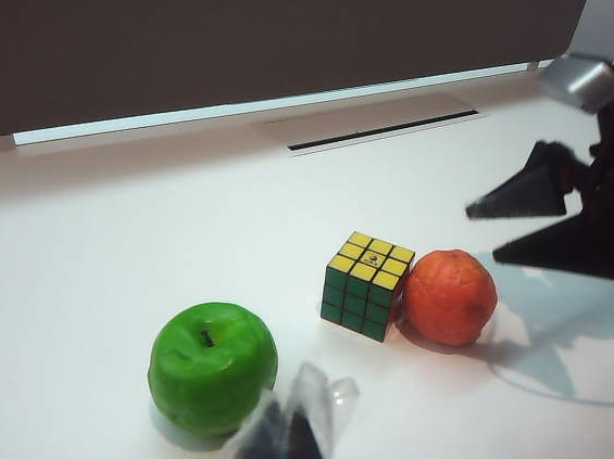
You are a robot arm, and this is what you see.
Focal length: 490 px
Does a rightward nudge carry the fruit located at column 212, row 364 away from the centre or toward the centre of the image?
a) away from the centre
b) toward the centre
b
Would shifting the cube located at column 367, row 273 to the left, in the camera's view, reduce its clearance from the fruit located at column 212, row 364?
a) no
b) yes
b
